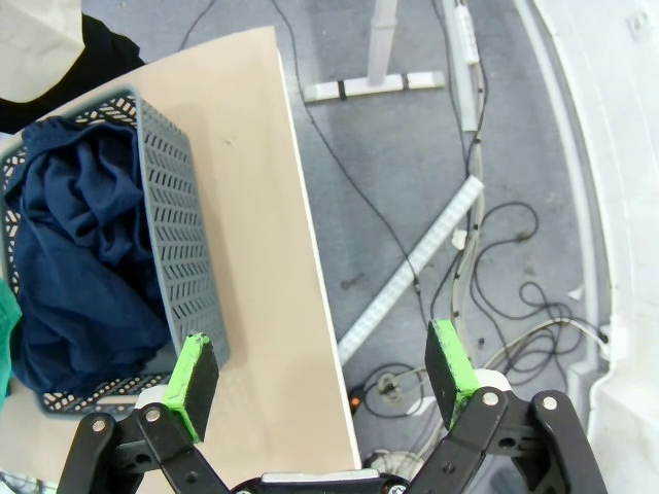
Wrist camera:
What's the depth to the grey floor near x=412, y=135?
Answer:
Somewhere near 124.7 cm.
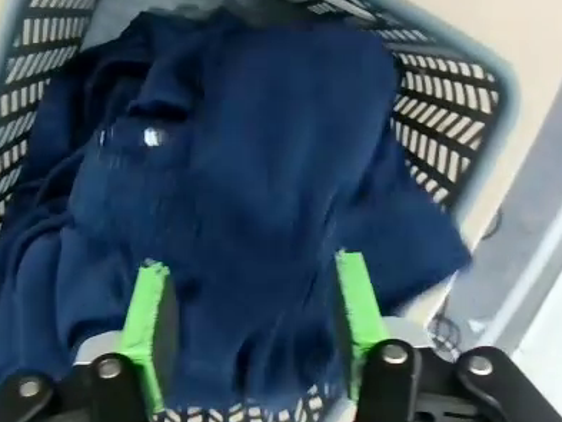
What's the depth to the navy bottoms near x=240, y=142?
Answer:
Somewhere near 17.6 cm.
